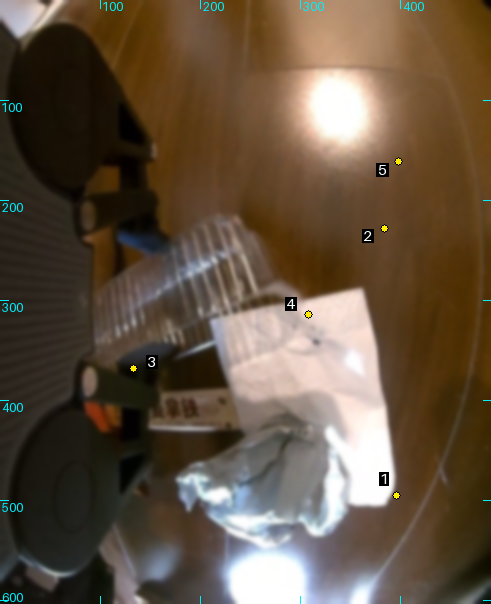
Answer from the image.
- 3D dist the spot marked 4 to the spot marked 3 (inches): 3.3
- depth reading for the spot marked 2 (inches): 4.9
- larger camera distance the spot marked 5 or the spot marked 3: spot marked 5
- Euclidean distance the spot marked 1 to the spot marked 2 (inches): 6.3
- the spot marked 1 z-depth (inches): 4.9
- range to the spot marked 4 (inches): 5.3
